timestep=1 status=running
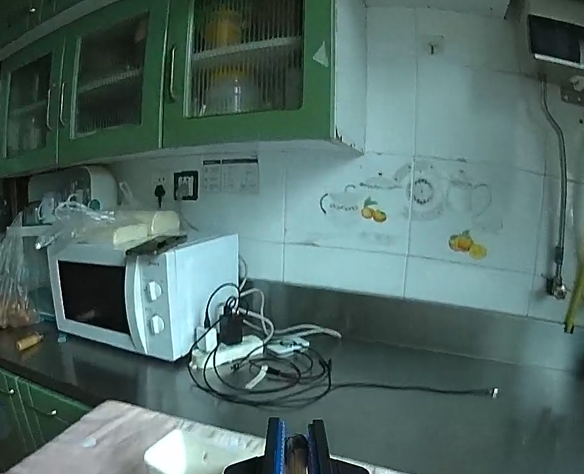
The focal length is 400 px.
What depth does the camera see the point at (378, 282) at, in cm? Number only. 101.8
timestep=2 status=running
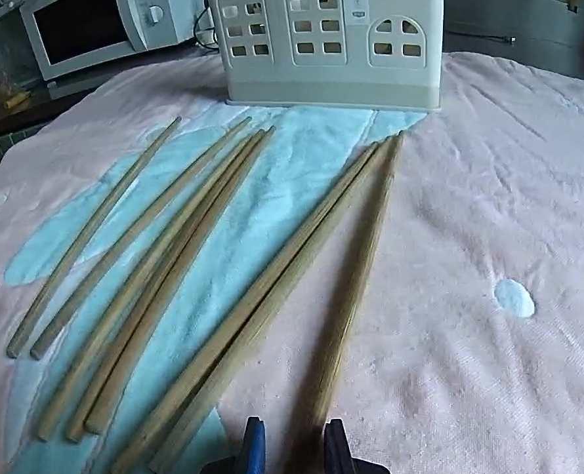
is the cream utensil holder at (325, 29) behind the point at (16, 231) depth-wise Yes.
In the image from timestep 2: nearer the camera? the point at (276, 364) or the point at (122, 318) point at (276, 364)
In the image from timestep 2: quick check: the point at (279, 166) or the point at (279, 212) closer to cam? point at (279, 212)
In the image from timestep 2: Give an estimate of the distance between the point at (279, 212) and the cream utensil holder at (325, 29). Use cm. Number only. 17.7
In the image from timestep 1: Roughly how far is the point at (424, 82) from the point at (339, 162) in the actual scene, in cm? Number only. 30.3
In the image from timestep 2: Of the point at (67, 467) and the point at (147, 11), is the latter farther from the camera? Yes.
